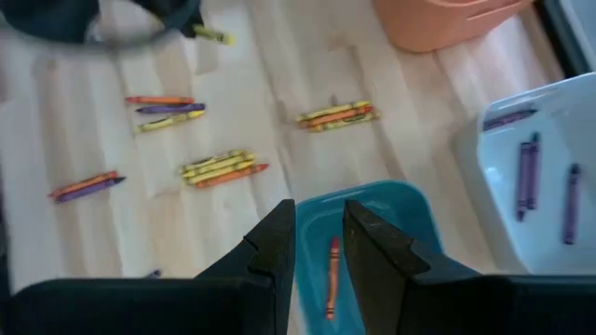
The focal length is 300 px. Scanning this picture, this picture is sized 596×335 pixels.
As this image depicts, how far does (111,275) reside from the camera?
36.6 cm

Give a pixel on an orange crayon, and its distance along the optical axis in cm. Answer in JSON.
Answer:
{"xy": [332, 278], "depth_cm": 34.1}

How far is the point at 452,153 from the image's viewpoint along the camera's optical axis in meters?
0.360

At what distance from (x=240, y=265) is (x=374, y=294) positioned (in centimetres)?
3.8

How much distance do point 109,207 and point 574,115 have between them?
0.554 m

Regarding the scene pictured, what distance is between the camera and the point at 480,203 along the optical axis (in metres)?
0.327

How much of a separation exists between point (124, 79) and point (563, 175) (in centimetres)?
55.7

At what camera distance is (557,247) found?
0.332 meters

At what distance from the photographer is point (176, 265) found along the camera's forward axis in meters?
0.363

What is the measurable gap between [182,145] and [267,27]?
0.192 m

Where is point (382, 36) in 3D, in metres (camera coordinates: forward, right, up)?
(0.388, 0.111, 0.166)

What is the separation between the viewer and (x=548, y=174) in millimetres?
345

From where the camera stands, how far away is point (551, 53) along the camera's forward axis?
0.370 metres

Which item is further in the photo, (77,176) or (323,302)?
(77,176)

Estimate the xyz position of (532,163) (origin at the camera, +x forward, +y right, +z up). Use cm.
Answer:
(34.5, 27.3, 0.2)

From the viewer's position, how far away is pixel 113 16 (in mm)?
419

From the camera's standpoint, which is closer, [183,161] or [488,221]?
[488,221]

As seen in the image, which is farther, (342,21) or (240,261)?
(342,21)
